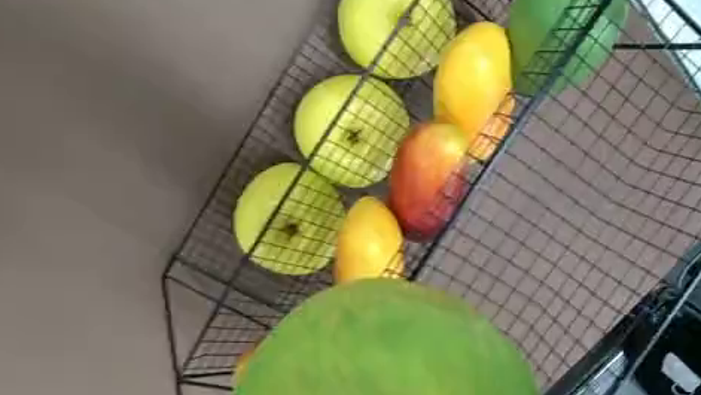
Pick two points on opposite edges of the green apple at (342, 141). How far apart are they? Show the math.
Real size ≈ 10.2 cm
Edges: (326, 177), (371, 78)
Size in pixels = √((371 − 326)² + (177 − 78)²) = 109 px
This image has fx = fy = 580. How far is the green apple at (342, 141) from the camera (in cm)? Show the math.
Depth = focal length × real size / size in pixels = 580 × 10.2 / 109 = 54.3 cm
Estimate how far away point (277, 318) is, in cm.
65.6
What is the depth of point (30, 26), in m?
0.53
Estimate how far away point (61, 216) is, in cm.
58.0
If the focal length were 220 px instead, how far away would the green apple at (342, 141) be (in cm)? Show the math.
Depth = focal length × real size / size in pixels = 220 × 10.2 / 109 = 20.6 cm
